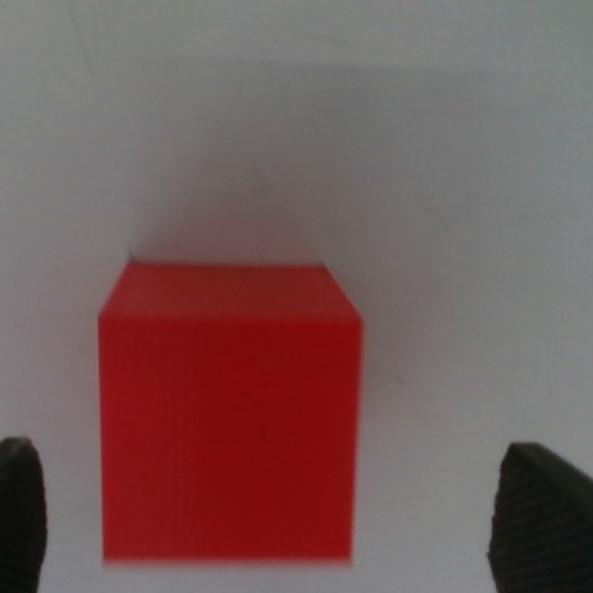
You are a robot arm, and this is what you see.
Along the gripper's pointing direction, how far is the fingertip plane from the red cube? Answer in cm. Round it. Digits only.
3
